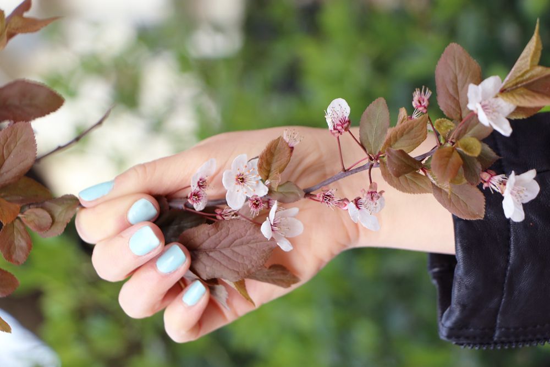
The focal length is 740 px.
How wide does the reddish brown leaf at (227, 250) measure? 26mm.
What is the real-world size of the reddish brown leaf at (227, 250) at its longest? 42mm.
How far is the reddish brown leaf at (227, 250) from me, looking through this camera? 331mm.
